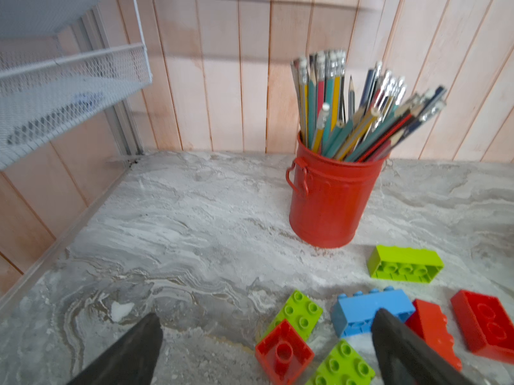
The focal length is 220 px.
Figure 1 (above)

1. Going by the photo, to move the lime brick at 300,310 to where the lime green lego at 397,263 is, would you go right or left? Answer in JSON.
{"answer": "right"}
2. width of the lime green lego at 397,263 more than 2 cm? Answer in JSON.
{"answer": true}
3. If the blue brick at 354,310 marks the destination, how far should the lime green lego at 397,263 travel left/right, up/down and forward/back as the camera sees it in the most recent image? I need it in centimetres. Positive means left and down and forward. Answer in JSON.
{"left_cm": 6.7, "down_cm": 2.4, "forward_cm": -4.8}
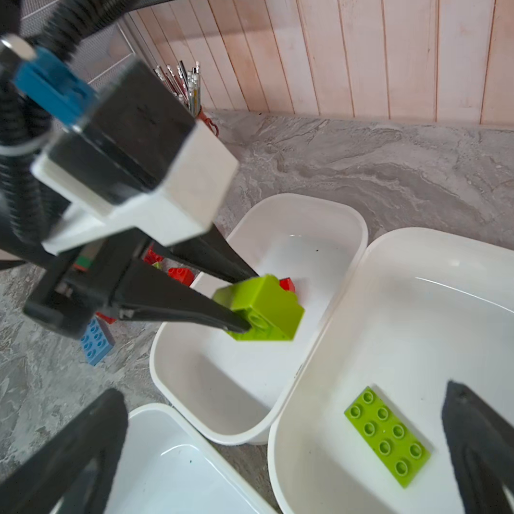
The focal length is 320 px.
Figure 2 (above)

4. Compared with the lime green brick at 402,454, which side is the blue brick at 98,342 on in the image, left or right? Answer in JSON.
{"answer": "left"}
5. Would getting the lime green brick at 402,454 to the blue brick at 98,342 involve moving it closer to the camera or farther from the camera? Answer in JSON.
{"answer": "farther"}
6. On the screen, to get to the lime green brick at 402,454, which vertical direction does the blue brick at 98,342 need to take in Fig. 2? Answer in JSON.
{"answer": "down"}
